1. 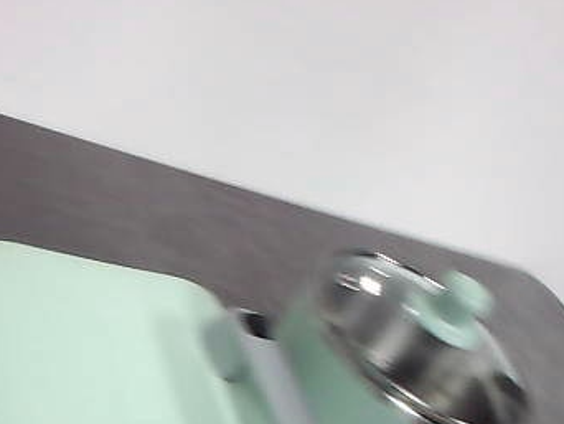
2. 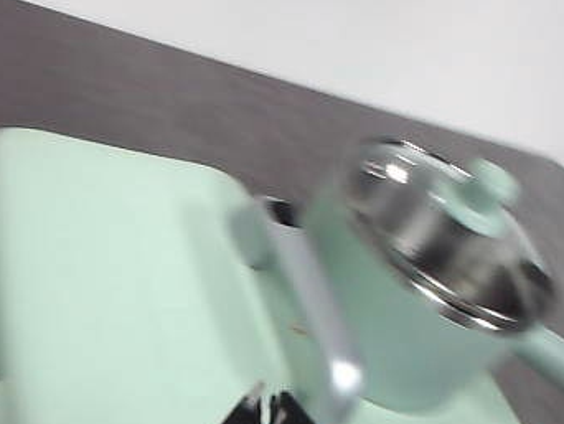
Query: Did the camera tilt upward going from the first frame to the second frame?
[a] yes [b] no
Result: b
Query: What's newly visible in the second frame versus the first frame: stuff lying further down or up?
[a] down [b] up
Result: a
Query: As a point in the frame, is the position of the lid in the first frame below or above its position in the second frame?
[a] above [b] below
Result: b
